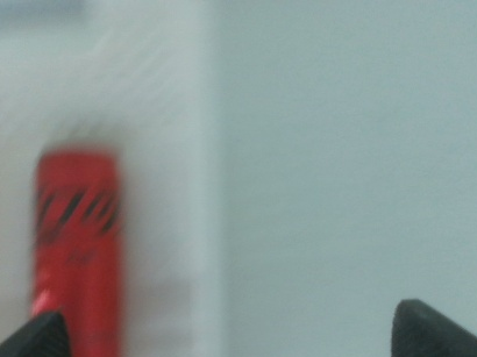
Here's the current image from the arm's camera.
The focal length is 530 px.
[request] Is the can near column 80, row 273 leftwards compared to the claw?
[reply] yes
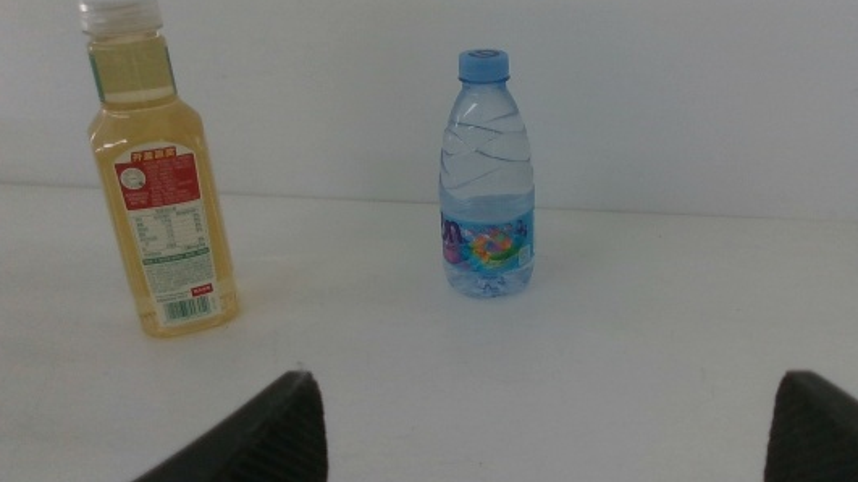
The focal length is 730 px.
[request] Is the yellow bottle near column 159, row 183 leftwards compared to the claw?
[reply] yes
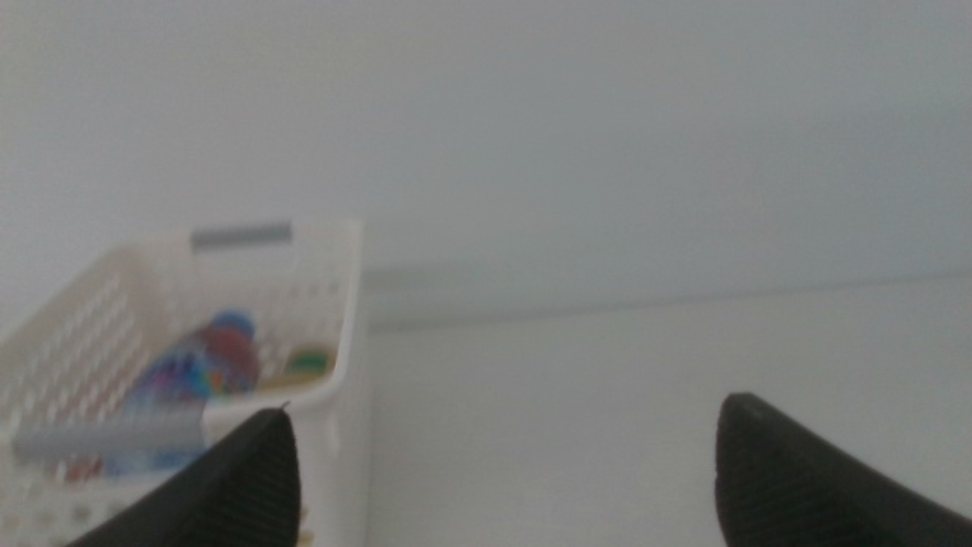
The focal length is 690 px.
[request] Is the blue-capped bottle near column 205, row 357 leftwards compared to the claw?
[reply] yes
